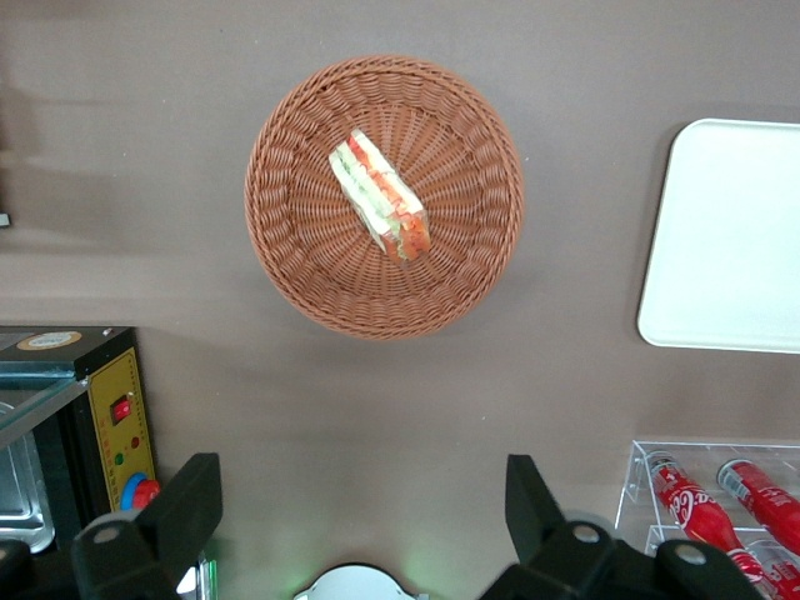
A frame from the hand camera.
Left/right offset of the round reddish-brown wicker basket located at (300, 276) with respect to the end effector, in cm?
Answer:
Left by 10.3 cm.
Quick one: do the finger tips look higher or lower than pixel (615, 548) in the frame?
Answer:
Higher.
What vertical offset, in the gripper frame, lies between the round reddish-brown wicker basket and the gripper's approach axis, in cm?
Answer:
Up by 2.0 cm.
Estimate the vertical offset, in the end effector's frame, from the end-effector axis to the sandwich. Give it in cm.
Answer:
Up by 10.6 cm.
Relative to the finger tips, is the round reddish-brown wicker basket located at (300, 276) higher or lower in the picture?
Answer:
Higher.
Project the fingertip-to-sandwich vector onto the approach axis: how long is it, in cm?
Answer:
Roughly 31.8 cm.
